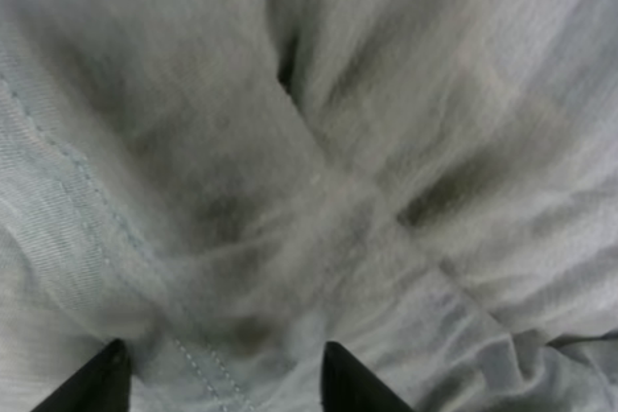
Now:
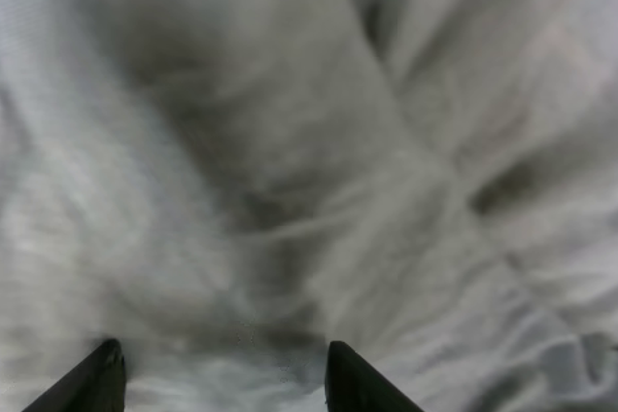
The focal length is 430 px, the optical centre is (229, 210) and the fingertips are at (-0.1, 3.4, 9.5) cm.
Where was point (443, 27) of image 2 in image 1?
[360, 54]
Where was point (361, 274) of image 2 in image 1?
[297, 288]
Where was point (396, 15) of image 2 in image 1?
[312, 47]
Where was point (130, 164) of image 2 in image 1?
[59, 197]
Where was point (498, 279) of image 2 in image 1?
[432, 285]
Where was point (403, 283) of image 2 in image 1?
[340, 294]
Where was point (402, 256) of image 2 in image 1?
[335, 270]
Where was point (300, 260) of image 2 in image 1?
[232, 280]
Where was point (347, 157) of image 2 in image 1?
[265, 184]
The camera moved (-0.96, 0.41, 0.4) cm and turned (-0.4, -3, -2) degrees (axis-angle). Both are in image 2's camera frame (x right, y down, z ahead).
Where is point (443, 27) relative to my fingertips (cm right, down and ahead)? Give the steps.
Match in image 1: (360, 54)
Lens distortion: small
Corrected for the turn = (360, 54) rotated by (0.4, 3, 2) degrees = (391, 53)
Parallax in x = 391 − 443 = -52 px
Pixels from centre = 391 − 229 = 162 px
Depth = (focal length × move right − pixels from centre × move ahead) / parallax = (430 × (-0.96) − 162 × 0.4) / (-52) = (-412.8 − 64.8) / (-52) = -477.6 / (-52) = 9.2 cm
Right of the camera = (x − centre x) × depth / focal length = (443 − 229) × 9.2 / 430 = 4.6 cm
Down from the camera = (y − centre y) × depth / focal length = (27 − 210) × 9.2 / 430 = -3.9 cm
From the fingertips = (right, down, depth) − fingertips = (4.6, -3.9, 9.2) − (-0.1, 3.4, 9.5) = (4.7, -7.3, -0.3) cm
Between the fingers? no
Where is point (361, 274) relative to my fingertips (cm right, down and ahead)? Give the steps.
Match in image 1: (297, 288)
Lens distortion: small
Corrected for the turn = (297, 288) rotated by (0.4, 3, 2) degrees = (317, 288)
Parallax in x = 317 − 361 = -44 px
Pixels from centre = 317 − 229 = 88 px
Depth = (focal length × move right − pixels from centre × move ahead) / parallax = (430 × (-0.96) − 88 × 0.4) / (-44) = (-412.8 − 35.2) / (-44) = -448 / (-44) = 10.2 cm
Right of the camera = (x − centre x) × depth / focal length = (361 − 229) × 10.2 / 430 = 3.1 cm
Down from the camera = (y − centre y) × depth / focal length = (274 − 210) × 10.2 / 430 = 1.5 cm
From the fingertips = (right, down, depth) − fingertips = (3.1, 1.5, 10.2) − (-0.1, 3.4, 9.5) = (3.2, -1.9, 0.7) cm
Between the fingers? maybe
